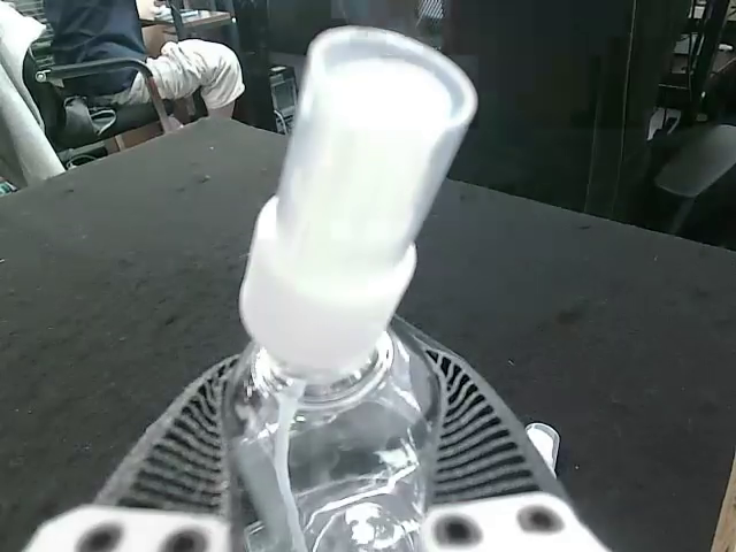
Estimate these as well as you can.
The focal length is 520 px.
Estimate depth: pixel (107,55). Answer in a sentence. From where the picture was taken, pixel (107,55) is about 1156 millimeters away.
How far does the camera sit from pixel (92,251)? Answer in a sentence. In this image, the depth of pixel (92,251) is roughly 418 millimeters.
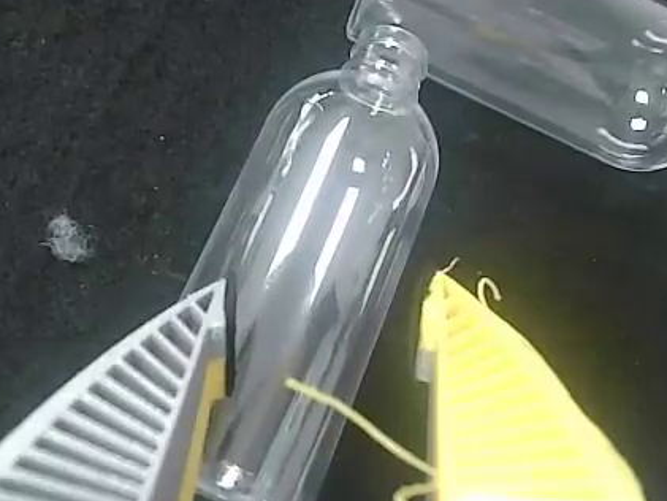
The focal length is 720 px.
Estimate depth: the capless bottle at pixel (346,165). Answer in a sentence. From where the picture was taken, the capless bottle at pixel (346,165) is about 154 millimeters away.
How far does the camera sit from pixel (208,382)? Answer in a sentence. In this image, the depth of pixel (208,382) is roughly 117 millimeters.
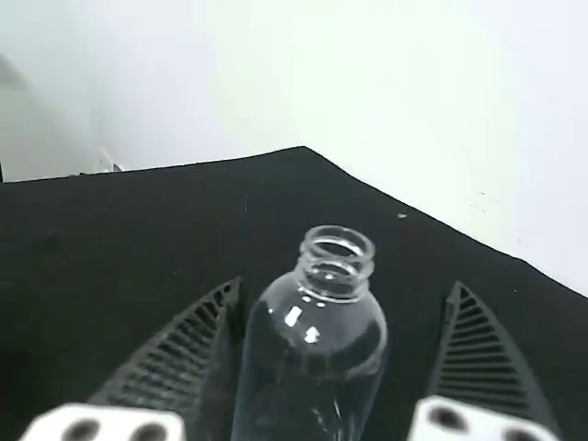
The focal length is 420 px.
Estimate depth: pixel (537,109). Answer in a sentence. From where the picture was taken, pixel (537,109) is about 352 millimeters away.
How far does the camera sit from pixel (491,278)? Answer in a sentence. In this image, the depth of pixel (491,278) is roughly 348 millimeters.
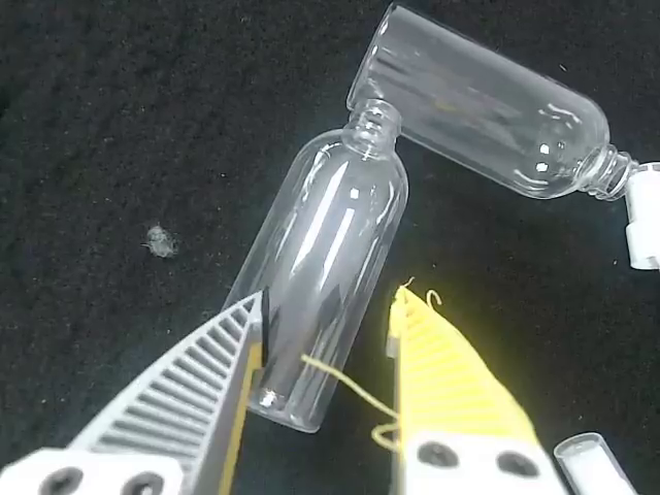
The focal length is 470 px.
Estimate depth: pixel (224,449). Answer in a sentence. From where the picture was taken, pixel (224,449) is about 88 millimeters away.
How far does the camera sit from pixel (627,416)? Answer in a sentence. In this image, the depth of pixel (627,416) is roughly 182 millimeters.
